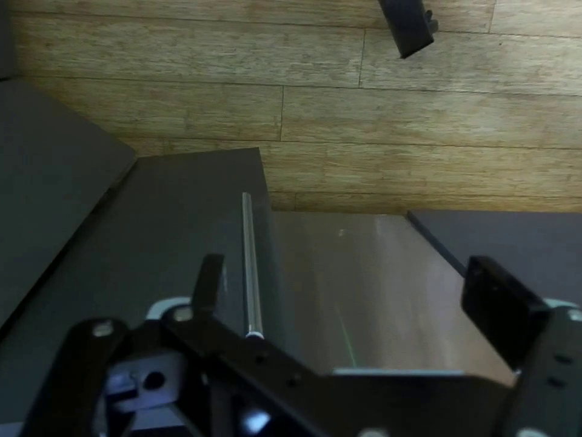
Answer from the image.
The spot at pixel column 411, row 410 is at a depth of 87 mm.
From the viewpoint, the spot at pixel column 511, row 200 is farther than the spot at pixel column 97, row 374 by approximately 1184 mm.
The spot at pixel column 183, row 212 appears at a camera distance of 686 mm.
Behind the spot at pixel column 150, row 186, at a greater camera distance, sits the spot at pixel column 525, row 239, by 170 mm.
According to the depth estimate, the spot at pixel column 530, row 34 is 1111 mm from the camera.
